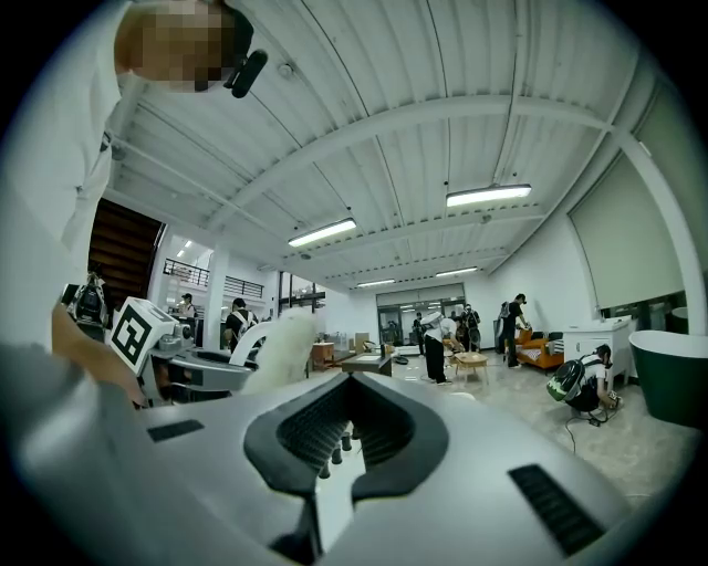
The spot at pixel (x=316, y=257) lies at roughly 10.7 feet from the camera.
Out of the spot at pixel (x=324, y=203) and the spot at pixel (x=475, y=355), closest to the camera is the spot at pixel (x=324, y=203).
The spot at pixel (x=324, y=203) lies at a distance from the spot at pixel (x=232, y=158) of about 4.1 feet.
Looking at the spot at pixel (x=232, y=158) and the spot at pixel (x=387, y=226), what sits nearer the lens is the spot at pixel (x=232, y=158).
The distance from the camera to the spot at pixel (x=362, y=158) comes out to 4.9 feet.
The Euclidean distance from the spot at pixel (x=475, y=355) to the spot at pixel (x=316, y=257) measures 11.6 feet.
